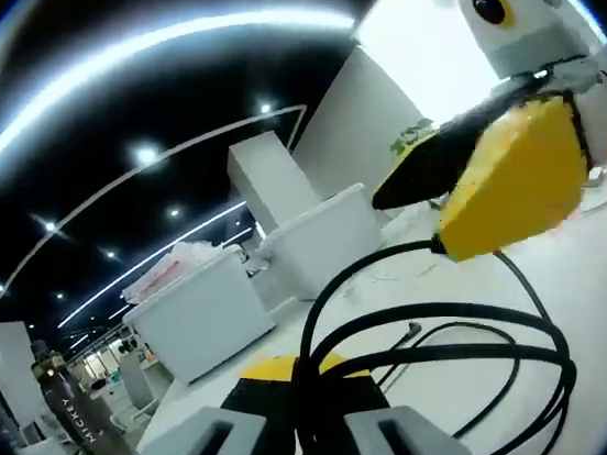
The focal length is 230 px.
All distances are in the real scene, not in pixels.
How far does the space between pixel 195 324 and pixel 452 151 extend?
67.3cm

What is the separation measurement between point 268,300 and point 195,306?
1.614ft

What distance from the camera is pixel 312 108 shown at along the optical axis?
11.591 ft

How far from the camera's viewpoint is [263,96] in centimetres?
272.8

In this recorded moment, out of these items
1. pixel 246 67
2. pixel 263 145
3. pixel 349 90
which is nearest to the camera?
pixel 246 67

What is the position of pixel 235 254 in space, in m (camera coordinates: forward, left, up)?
(0.652, 0.197, -0.077)

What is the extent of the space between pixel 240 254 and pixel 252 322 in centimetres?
20.7

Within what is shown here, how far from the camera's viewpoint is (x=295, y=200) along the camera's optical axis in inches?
122.83

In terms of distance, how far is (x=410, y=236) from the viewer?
697 millimetres

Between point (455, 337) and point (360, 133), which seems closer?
point (455, 337)

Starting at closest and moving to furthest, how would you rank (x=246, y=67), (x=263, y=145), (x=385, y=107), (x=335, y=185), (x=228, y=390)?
1. (x=228, y=390)
2. (x=246, y=67)
3. (x=385, y=107)
4. (x=263, y=145)
5. (x=335, y=185)

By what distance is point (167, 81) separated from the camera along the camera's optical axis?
167.5 centimetres

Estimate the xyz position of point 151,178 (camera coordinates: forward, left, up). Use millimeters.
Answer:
(2825, 2231, 751)

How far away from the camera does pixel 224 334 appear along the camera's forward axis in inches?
22.99

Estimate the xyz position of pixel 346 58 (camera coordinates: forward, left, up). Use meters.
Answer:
(2.578, -0.591, 2.377)

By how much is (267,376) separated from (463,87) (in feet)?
8.620

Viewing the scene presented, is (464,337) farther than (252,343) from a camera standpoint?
No

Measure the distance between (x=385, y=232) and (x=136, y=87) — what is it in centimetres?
245.2

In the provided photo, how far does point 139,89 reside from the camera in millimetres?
1513

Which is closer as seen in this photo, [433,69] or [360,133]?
[433,69]

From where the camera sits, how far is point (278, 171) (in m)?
3.172

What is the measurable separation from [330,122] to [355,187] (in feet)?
9.997

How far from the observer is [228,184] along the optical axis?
441.1 centimetres
